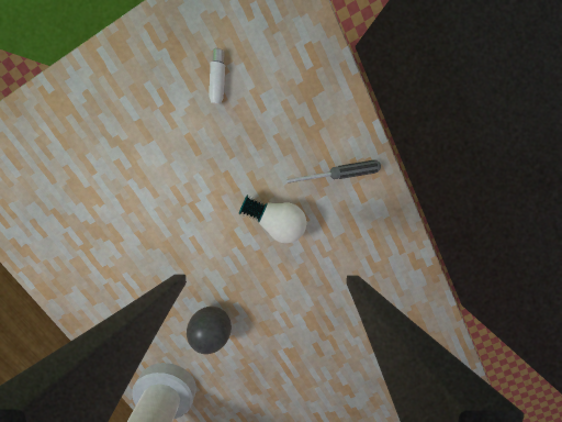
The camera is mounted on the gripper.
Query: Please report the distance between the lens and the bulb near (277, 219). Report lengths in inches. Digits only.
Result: 10.9
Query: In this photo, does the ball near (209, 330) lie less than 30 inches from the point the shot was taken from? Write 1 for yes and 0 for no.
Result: 1
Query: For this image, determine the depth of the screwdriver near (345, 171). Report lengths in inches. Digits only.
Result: 11.4
